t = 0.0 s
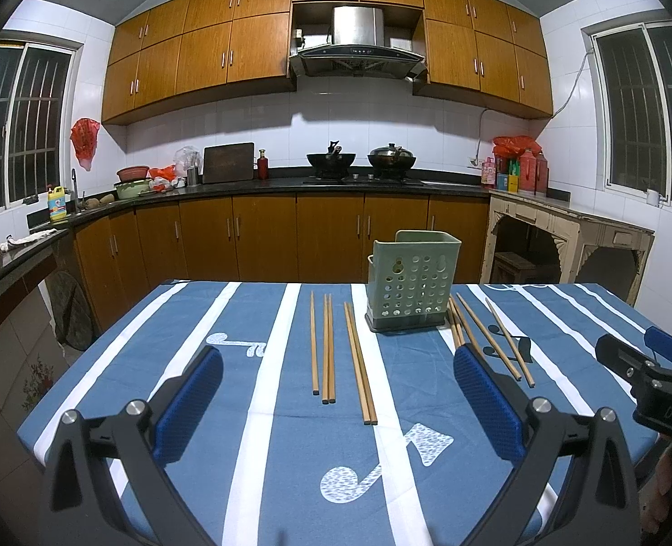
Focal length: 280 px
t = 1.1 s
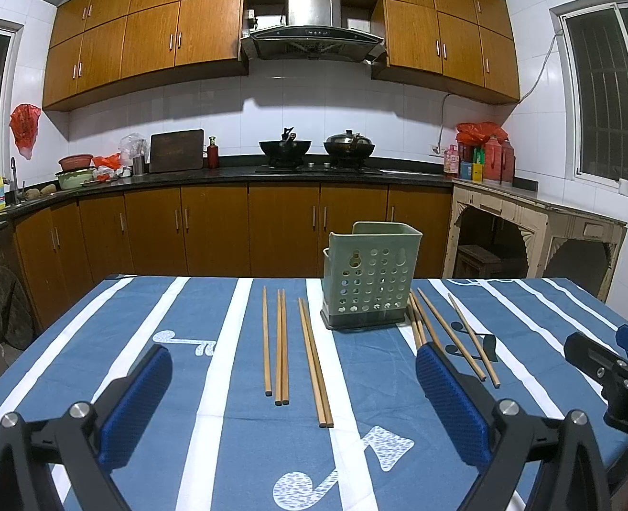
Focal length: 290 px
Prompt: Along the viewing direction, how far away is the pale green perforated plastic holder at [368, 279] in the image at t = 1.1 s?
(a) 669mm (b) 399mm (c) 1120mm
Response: (b) 399mm

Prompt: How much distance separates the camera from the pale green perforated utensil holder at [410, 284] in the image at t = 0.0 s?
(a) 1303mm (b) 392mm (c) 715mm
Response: (b) 392mm

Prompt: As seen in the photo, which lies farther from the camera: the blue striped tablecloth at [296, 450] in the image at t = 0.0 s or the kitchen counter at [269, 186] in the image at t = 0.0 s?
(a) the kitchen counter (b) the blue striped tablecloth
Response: (a) the kitchen counter

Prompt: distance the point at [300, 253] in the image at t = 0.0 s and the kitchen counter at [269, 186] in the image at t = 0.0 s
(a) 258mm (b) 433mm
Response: (b) 433mm

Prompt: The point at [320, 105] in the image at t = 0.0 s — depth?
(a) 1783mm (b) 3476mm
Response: (a) 1783mm

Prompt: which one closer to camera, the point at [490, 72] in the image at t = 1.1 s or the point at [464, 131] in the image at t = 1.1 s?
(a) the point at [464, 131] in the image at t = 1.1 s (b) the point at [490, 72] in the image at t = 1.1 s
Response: (b) the point at [490, 72] in the image at t = 1.1 s

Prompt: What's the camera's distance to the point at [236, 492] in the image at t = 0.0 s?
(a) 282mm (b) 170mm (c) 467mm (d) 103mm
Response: (b) 170mm

